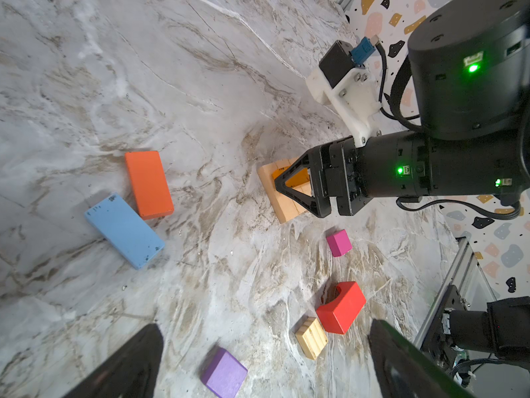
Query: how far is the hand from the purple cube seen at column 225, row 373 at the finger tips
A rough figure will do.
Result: About 144 millimetres.
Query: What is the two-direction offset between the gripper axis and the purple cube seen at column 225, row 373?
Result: 37 millimetres left and 126 millimetres down.
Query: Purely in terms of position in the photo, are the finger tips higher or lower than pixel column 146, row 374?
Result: Higher.
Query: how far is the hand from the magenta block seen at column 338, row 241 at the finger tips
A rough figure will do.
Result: About 255 millimetres.
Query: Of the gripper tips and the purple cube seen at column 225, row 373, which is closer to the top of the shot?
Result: The gripper tips.
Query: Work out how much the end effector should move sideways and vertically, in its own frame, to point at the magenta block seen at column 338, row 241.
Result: 105 millimetres right and 99 millimetres down.
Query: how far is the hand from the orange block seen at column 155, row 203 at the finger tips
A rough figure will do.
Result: About 167 millimetres.
